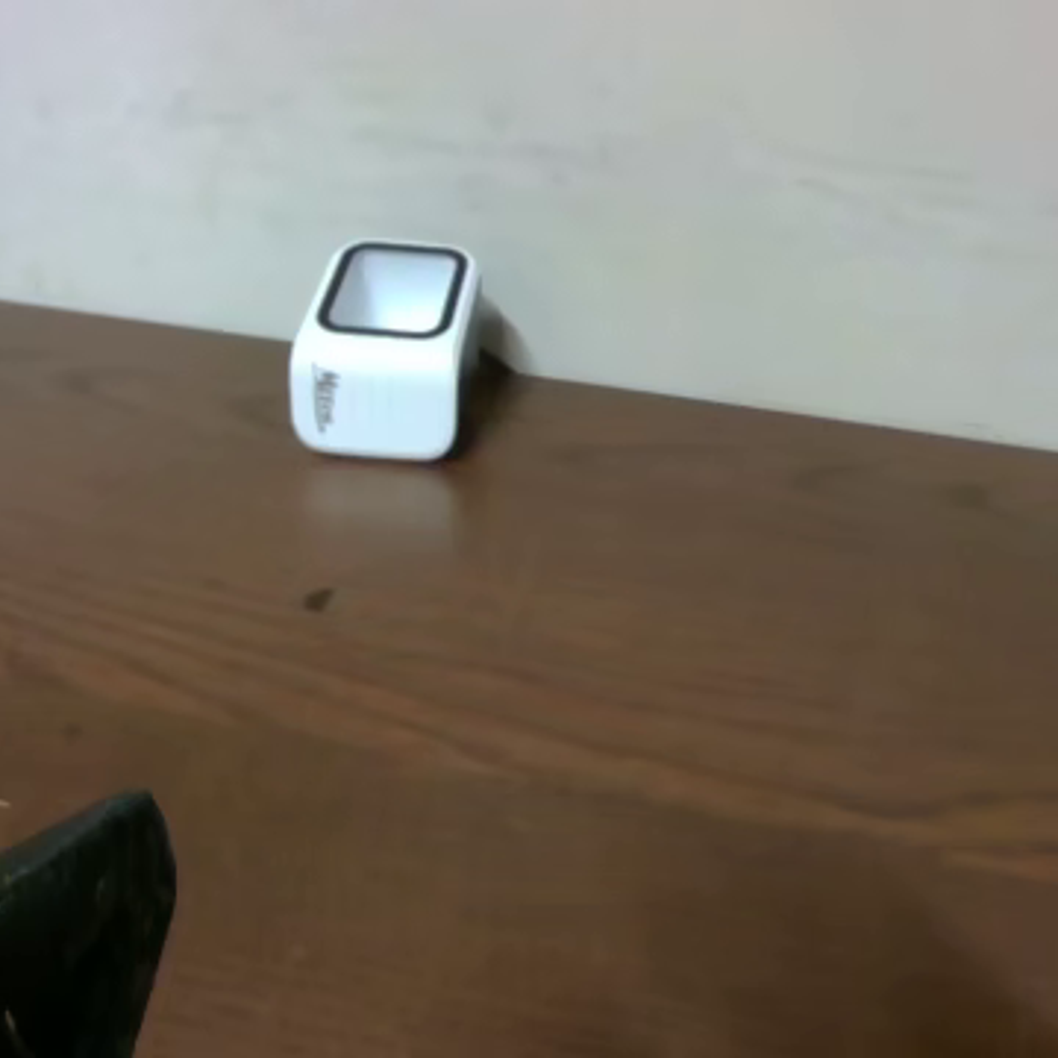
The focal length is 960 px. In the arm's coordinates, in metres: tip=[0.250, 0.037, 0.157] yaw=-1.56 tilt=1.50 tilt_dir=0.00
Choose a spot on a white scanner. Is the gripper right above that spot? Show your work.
White scanner: at (383, 362)
Going straight down, the gripper lands: below the image
Offset right in the image ≈ -0.126 m
Offset up in the image ≈ 0.396 m
Image right, in the arm's axes = (cos(yaw), sin(yaw)) = (cos(-1.56), sin(-1.56)) = (0.011, -1.000)
Image up, in the arm's axes = (-sin(yaw), cos(yaw)) = (1.000, 0.011)
Move = offset right × image right + offset up × image up = -0.126 × (0.011, -1.000) + 0.396 × (1.000, 0.011) = (0.395, 0.130) m
Target = tip + move = (0.250, 0.037) + (0.395, 0.130) = (0.645, 0.167) m
Distance to move = √(0.395² + 0.130²) = 0.416 m
Lined up (within 0.02 m)? 0.416 ≥ 0.02, so no
